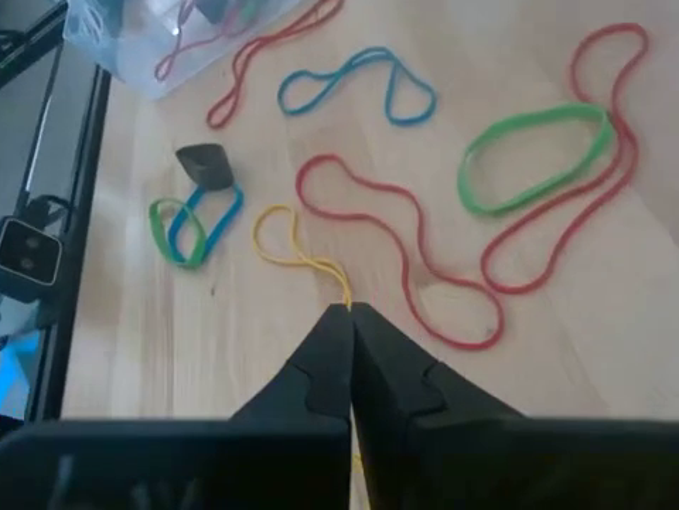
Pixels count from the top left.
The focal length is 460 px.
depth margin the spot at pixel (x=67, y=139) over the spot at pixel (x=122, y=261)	126 millimetres.
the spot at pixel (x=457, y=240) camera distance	211 millimetres.
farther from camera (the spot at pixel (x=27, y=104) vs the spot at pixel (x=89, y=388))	The spot at pixel (x=27, y=104).
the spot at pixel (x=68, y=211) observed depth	370 millimetres.
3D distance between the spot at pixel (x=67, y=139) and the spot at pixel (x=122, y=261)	212 millimetres.
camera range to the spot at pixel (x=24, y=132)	2654 millimetres.
